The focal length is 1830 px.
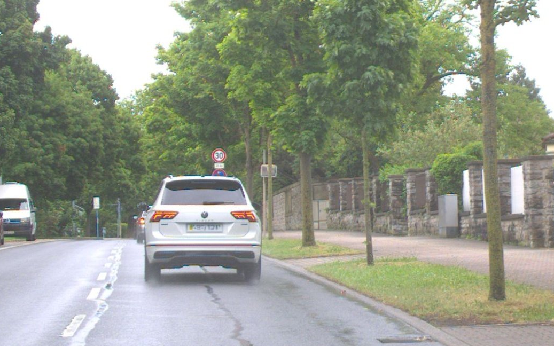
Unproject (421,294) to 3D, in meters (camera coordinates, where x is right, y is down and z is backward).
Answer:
(1.78, 1.48, -22.46)

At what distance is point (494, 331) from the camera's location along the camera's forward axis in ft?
57.3

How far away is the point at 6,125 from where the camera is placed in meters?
69.8

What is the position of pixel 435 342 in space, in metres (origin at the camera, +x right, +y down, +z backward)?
(1.48, 1.58, -17.09)

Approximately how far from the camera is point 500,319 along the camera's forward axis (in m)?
18.5

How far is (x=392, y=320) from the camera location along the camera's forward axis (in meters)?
19.5

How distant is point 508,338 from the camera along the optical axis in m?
16.8

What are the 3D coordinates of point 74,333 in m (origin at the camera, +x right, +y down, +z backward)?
(-1.93, 1.53, -17.51)

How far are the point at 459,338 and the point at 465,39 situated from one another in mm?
59813

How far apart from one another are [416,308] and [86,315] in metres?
3.75

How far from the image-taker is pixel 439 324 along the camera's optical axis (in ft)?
61.7

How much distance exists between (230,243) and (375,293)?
3845 mm

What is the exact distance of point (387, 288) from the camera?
2433cm

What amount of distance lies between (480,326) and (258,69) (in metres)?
34.2

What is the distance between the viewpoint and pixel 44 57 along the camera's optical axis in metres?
79.4

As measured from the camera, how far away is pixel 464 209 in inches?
1846
